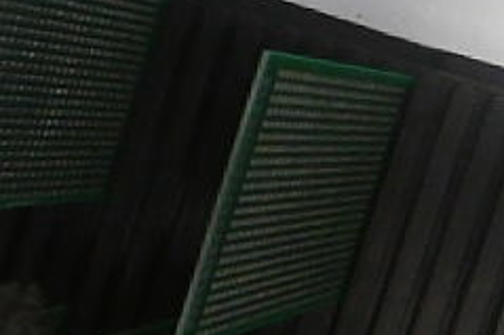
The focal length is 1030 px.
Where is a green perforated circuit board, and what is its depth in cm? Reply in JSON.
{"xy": [319, 119], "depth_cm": 21.7}
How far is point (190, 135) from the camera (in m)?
0.27
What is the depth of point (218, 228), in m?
0.19
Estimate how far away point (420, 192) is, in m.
0.26
